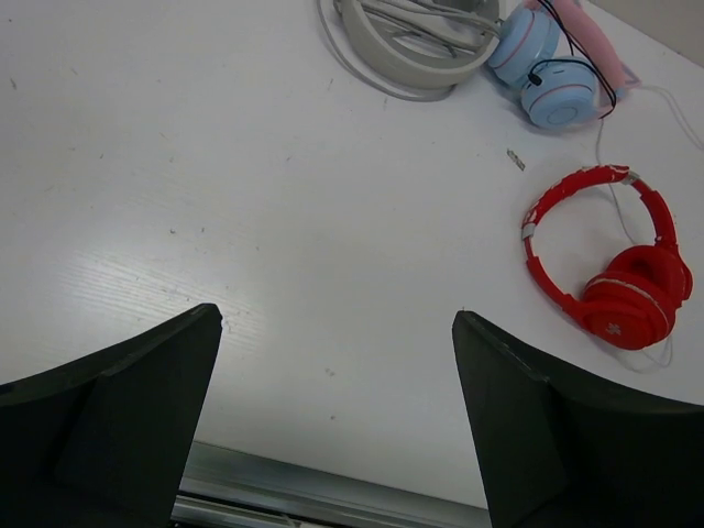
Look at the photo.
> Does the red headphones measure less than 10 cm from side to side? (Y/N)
N
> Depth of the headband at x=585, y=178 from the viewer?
approximately 48.6 cm
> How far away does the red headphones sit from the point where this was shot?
approximately 43.9 cm
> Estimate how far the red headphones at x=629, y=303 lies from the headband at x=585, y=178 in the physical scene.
approximately 14.6 cm
